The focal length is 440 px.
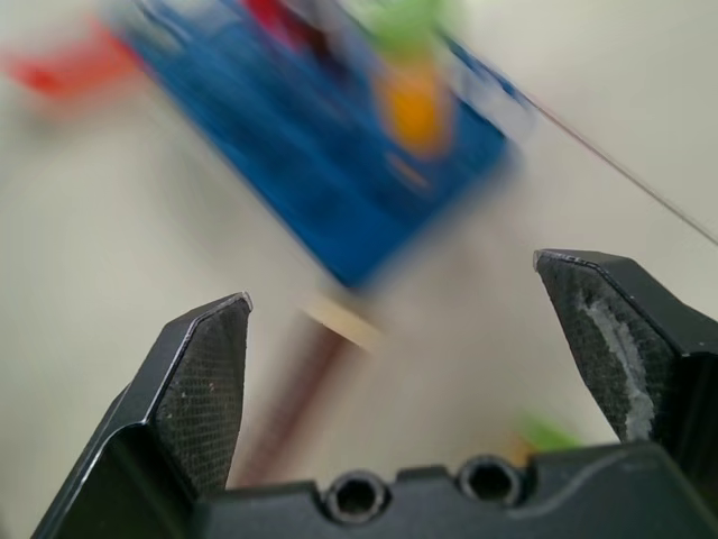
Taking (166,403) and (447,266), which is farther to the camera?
(447,266)

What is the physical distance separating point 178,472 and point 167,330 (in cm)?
2.4

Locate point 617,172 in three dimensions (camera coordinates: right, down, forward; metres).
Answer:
(0.147, -0.054, 0.244)

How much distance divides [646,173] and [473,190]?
0.335 feet

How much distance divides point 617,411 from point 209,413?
0.227ft

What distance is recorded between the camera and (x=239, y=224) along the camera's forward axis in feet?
0.84

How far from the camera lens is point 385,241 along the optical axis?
0.22 meters

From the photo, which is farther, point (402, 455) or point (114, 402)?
point (402, 455)

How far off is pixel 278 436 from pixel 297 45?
0.20m

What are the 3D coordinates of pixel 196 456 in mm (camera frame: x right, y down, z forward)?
(-25, 29, 69)

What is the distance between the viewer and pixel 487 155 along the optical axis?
22.6 centimetres

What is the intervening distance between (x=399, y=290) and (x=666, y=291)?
16.4cm

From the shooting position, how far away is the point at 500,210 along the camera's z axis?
0.792ft

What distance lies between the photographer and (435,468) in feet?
0.18

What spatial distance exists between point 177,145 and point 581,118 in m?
0.25

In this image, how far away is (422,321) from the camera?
223 mm

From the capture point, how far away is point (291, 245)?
0.25m

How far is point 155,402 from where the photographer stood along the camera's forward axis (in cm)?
6.2

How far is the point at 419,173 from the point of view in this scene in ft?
0.73

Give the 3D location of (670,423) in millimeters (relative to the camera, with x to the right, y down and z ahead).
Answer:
(45, 22, 62)

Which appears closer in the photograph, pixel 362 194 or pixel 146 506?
pixel 146 506
